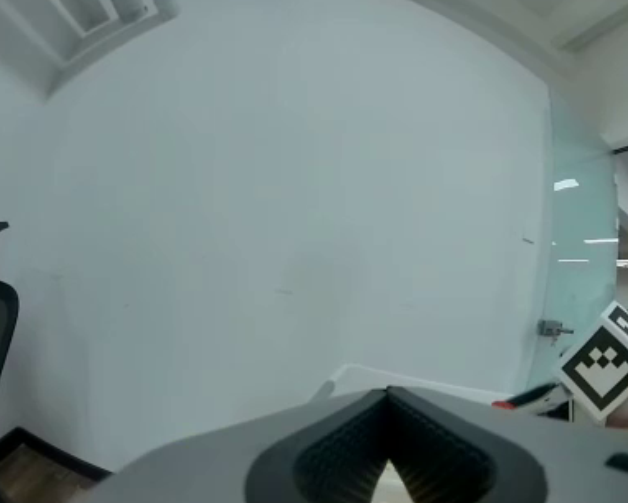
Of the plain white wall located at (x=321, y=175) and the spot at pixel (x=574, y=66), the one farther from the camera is the spot at pixel (x=574, y=66).
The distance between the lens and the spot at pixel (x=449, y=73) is 884 mm.
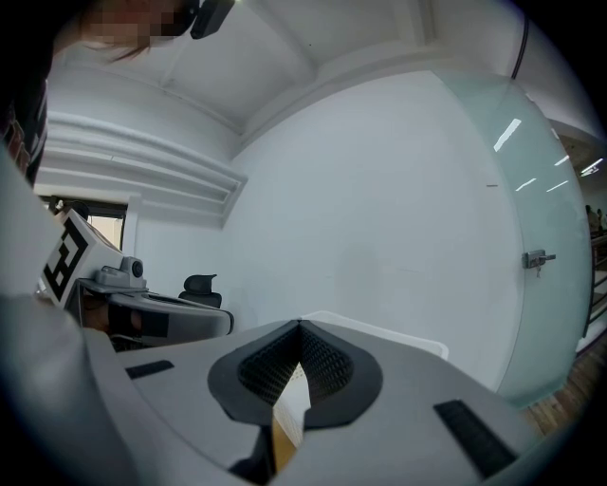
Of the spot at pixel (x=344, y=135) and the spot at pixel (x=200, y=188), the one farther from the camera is the spot at pixel (x=200, y=188).
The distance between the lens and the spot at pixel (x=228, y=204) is 1512 mm.
